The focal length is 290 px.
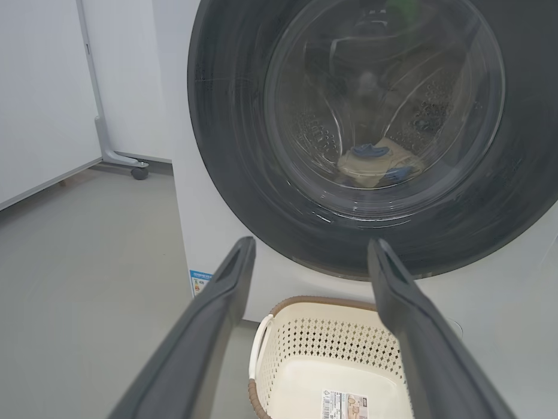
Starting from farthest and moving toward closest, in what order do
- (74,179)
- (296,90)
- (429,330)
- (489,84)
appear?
1. (74,179)
2. (296,90)
3. (489,84)
4. (429,330)

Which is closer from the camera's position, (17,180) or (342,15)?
(342,15)

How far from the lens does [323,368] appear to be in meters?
0.550

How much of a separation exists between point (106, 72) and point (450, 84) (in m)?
1.133

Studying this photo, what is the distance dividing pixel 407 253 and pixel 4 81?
1.096 meters

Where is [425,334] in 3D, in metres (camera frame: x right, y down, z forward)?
(0.035, 0.030, 0.066)

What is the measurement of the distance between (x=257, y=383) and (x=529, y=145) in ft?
1.508

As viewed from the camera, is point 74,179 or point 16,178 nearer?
point 16,178

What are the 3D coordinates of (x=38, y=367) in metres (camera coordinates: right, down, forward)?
(-0.434, 0.287, 0.557)

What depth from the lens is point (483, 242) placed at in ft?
1.183

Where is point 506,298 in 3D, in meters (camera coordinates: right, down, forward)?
(0.374, 0.149, 0.443)

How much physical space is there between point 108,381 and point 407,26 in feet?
2.368

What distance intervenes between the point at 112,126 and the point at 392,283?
51.83 inches

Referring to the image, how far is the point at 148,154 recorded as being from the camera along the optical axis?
1.186 meters

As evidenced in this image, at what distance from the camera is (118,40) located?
3.239 feet

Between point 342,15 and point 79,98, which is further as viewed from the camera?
point 79,98

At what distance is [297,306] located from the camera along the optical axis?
524mm

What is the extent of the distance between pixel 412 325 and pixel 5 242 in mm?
1134

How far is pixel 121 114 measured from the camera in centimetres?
112.7

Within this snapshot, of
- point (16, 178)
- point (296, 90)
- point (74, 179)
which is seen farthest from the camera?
point (74, 179)

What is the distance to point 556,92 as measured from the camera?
0.905ft

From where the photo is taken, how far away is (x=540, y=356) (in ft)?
1.858

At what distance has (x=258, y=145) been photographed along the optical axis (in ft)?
1.379
